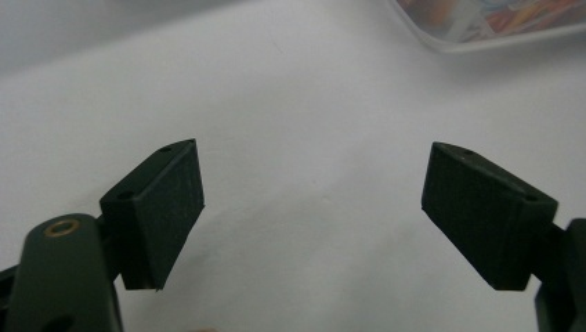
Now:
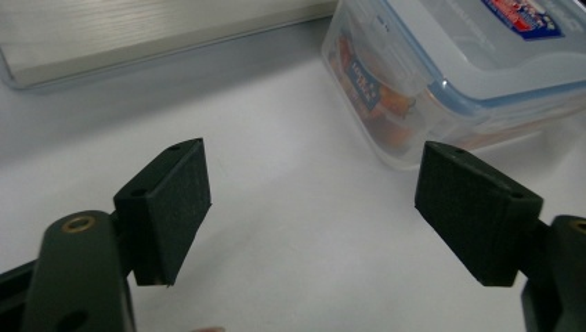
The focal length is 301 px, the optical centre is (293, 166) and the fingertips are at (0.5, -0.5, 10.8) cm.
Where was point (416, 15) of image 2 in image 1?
out of view
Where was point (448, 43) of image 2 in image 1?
out of view
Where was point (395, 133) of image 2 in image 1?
[438, 7]
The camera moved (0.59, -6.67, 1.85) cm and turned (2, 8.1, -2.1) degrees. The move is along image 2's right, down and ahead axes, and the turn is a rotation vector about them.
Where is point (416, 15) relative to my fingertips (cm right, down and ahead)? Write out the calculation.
Same point in image 1: out of view, so can't triangulate
Depth ≈ 15.2 cm
Right of the camera = (x − centre x) × depth ÷ focal length = (416 − 293) × 15.2 ÷ 301 = 6.2 cm
Down from the camera = (y − centre y) × depth ÷ focal length = (15 − 166) × 15.2 ÷ 301 = -7.6 cm
From the fingertips = (right, down, depth) − fingertips = (6.2, -7.6, 15.2) − (0.5, -0.5, 10.8) = (5.7, -7.1, 4.4) cm
Between the fingers? no
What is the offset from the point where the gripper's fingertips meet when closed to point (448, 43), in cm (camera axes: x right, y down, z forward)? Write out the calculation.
Same point in image 1: out of view, so can't triangulate
Depth ≈ 14.7 cm
Right of the camera ≈ 7.7 cm
Down from the camera ≈ -6.1 cm
From the fingertips = (right, down, depth) − fingertips = (7.7, -6.1, 14.7) − (0.5, -0.5, 10.8) = (7.2, -5.6, 3.9) cm
Between the fingers? no
